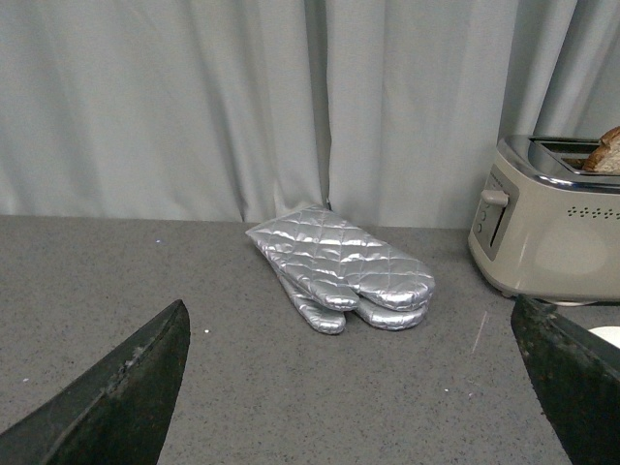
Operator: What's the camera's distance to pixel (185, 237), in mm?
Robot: ~646 millimetres
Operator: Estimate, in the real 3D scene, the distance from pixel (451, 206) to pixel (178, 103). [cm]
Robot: ~47.0 centimetres
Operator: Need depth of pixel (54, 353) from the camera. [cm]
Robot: ~43.4 centimetres
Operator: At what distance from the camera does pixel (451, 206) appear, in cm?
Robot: ~65.9 centimetres
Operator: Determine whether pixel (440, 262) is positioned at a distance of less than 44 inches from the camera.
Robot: yes
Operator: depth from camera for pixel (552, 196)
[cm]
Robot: ~43.5 centimetres
